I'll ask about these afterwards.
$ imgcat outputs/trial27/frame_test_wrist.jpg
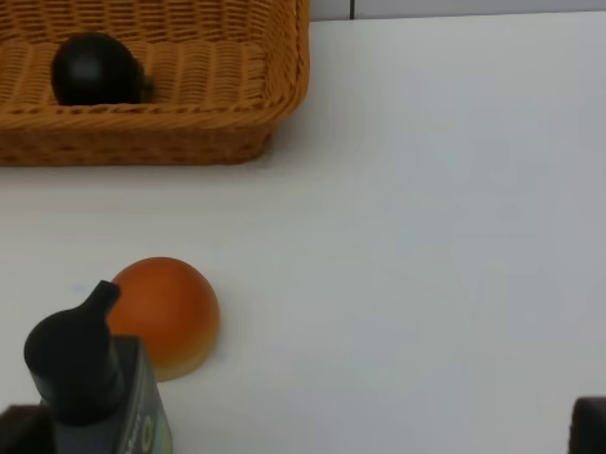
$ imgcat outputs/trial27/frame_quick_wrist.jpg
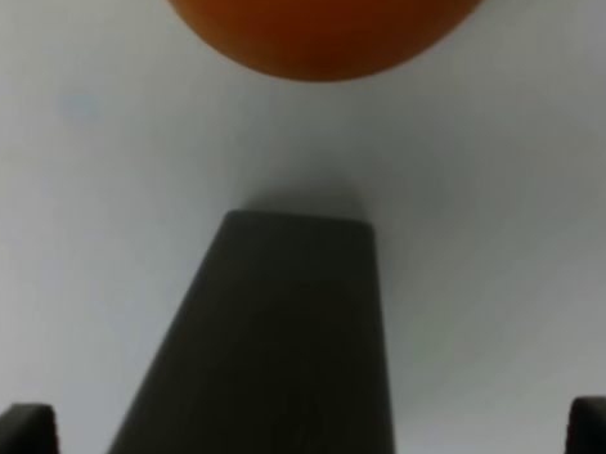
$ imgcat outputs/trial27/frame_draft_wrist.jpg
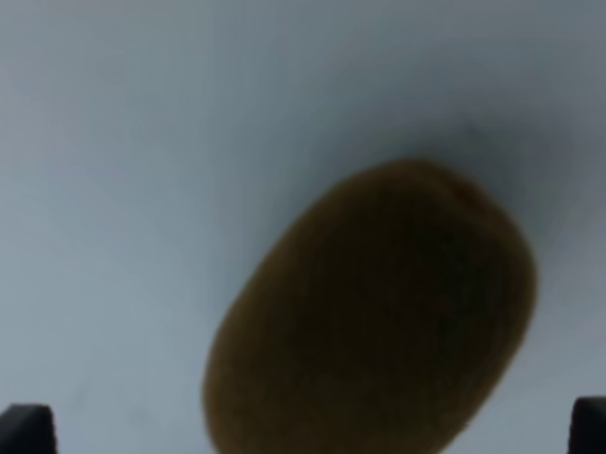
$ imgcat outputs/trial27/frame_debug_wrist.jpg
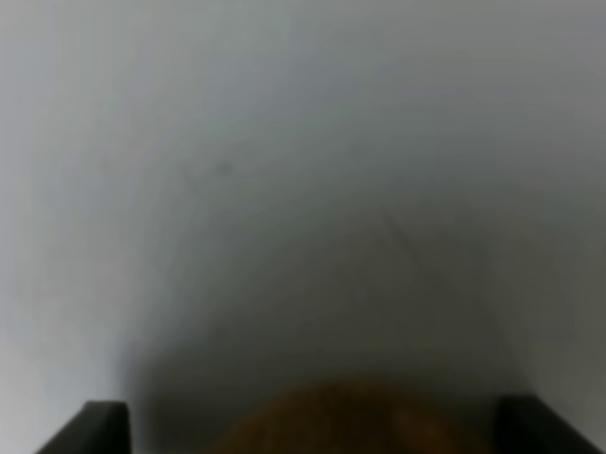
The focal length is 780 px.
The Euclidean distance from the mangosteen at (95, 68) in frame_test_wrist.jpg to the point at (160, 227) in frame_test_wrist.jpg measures 12.0 cm.
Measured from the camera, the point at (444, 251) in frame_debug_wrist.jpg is 12.3 cm away.
